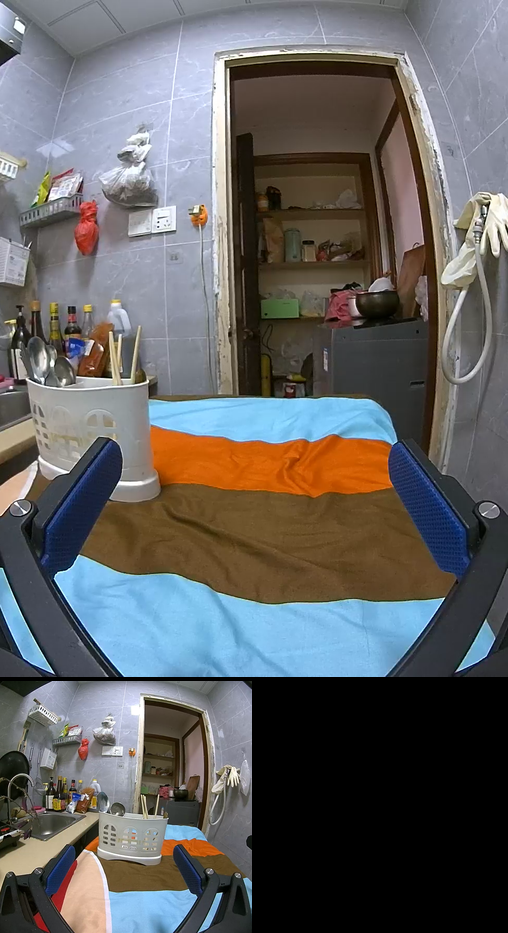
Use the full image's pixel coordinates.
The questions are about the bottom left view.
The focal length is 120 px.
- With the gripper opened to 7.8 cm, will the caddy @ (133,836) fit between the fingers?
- no
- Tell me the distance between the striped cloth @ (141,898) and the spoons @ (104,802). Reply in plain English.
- In the real scene, the striped cloth @ (141,898) and the spoons @ (104,802) are separated by 24.9 cm, point to point.
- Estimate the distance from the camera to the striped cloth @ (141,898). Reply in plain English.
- Seen from the camera, the striped cloth @ (141,898) lies at a depth of 17.7 cm.
